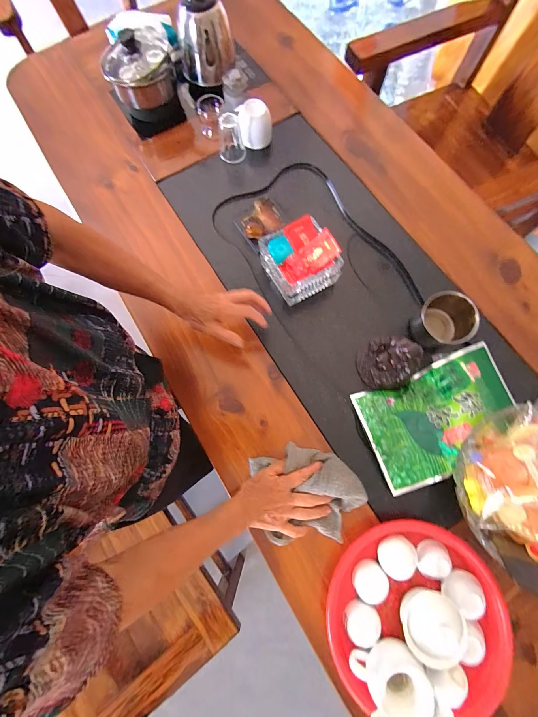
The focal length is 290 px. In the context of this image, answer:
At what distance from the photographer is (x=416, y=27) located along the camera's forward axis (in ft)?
2.912

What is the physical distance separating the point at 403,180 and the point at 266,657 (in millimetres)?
1611

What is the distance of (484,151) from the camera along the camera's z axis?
1.040 metres

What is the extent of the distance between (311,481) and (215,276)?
1.424 feet

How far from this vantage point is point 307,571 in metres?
0.456

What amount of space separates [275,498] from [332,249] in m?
0.432

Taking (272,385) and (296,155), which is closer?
(272,385)

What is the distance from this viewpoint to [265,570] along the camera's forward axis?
1.180 m

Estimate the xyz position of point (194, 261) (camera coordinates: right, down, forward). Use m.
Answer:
(-0.157, -0.205, 0.617)

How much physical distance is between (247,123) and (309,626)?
95.5 centimetres

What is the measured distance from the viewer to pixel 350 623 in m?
0.427

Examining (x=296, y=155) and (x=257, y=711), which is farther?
(x=257, y=711)

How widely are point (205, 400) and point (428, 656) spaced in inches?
19.13

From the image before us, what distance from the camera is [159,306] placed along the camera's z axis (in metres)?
0.570

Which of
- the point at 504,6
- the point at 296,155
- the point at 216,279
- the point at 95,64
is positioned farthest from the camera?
the point at 504,6

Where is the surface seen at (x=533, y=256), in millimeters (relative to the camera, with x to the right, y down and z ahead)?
(548, -212, 601)

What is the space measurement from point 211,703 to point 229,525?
120.7 centimetres

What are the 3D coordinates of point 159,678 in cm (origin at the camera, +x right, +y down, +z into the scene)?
(-25.9, 75.7, 68.6)

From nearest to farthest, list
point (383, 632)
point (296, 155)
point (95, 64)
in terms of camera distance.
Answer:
point (383, 632)
point (296, 155)
point (95, 64)

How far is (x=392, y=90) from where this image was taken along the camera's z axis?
1.330 meters

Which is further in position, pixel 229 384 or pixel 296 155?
pixel 296 155

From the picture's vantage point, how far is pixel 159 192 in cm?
66.4

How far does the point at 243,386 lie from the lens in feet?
1.770
